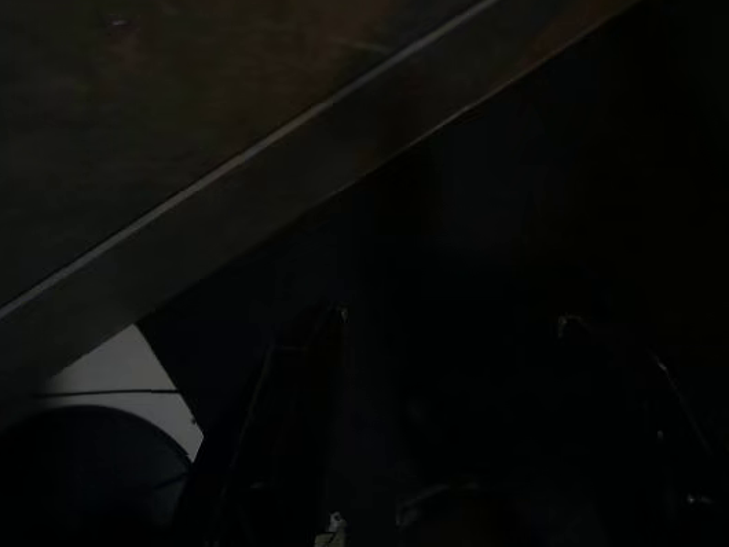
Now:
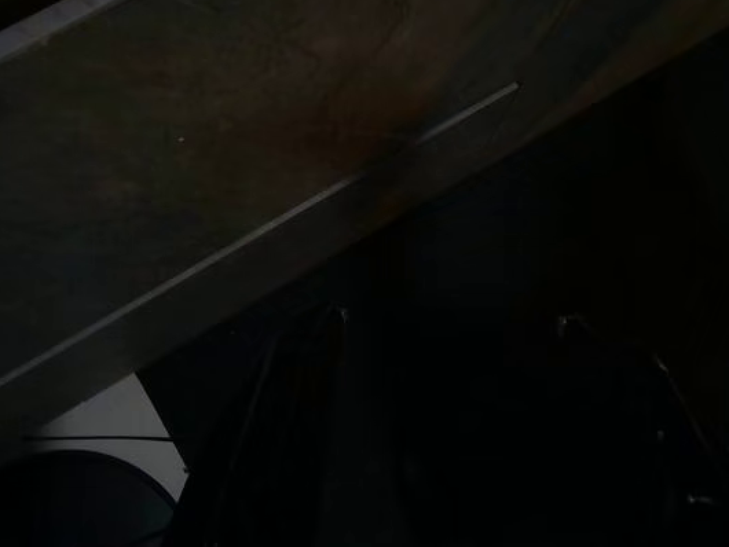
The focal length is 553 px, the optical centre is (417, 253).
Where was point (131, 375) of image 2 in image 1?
[131, 326]
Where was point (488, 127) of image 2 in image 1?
[478, 46]
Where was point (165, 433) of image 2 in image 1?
[171, 385]
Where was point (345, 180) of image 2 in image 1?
[325, 101]
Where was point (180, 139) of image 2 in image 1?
[117, 23]
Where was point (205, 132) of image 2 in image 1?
[145, 16]
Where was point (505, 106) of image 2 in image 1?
[493, 19]
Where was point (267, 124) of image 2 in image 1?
[218, 13]
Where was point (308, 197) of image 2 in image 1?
[285, 119]
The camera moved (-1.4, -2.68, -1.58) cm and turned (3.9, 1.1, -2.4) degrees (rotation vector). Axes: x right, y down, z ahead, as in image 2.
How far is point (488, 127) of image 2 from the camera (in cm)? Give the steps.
Match in image 1: (478, 46)
Lens distortion: small
Without the rotation = (478, 46) rotated by (-3.9, -1.1, 2.4) degrees = (474, 91)
Shift in y = 91 - 127 = -36 px
Pixels from centre = 91 - 253 = -162 px
Depth = (focal length * move down - pixels from centre * move ahead) / shift = (553 * (-2.68) - (-162) * (-1.58)) / (-36) = (-1482.04 - 255.96) / (-36) = -1738 / (-36) = 48.3 cm
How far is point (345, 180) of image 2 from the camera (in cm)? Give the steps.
Match in image 1: (325, 101)
Lens distortion: small
Without the rotation = (325, 101) rotated by (-3.9, -1.1, 2.4) degrees = (321, 137)
Shift in y = 137 - 180 = -43 px
Pixels from centre = 137 - 253 = -116 px
Depth = (focal length * move down - pixels from centre * move ahead) / shift = (553 * (-2.68) - (-116) * (-1.58)) / (-43) = (-1482.04 - 183.28) / (-43) = -1665.32 / (-43) = 38.7 cm
